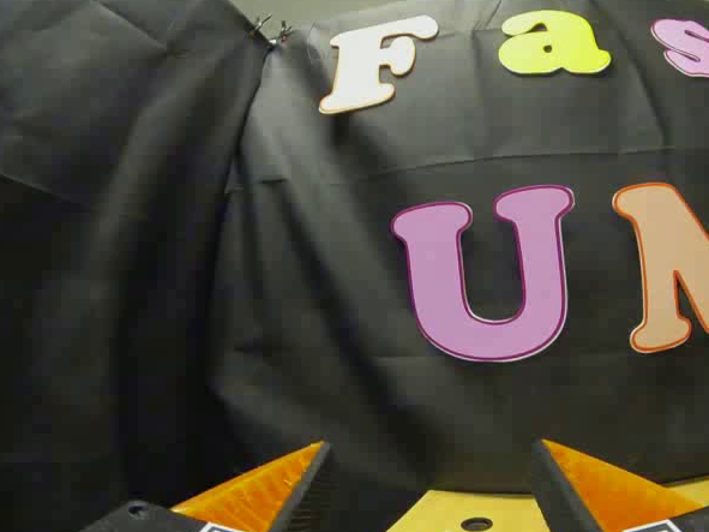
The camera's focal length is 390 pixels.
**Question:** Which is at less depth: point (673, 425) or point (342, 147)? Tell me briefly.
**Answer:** Point (673, 425) is in front.

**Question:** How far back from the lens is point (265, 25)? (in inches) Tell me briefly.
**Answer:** It's 36.1 inches away.

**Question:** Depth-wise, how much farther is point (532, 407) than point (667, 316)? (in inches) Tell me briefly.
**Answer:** 3.9 inches more distance.

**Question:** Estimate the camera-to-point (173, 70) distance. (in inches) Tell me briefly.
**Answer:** Its depth is about 25.8 inches.

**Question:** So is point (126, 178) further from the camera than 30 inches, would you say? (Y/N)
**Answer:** N

